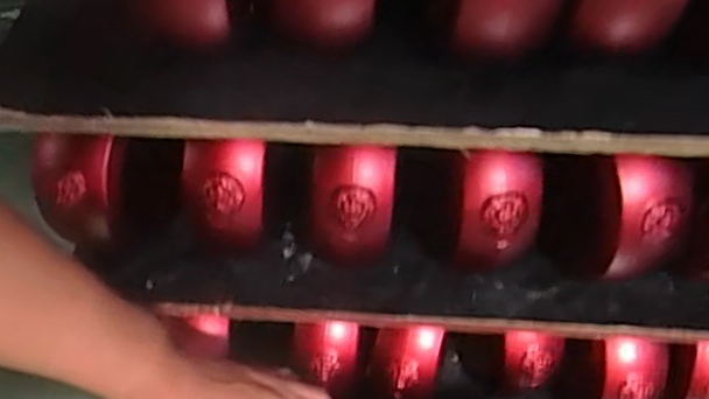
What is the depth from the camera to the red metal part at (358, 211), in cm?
43.6
